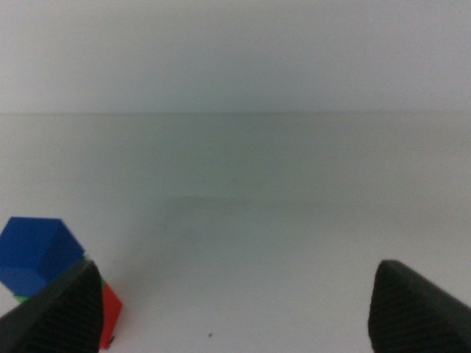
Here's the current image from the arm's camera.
I need the approach-axis distance from the fingertips to the blue cube at [35, 252]. No need to be exact.
21 centimetres
Relative to the gripper, how far over to the left or right is the blue cube at [35, 252]? No need to be exact.
left by 15 centimetres
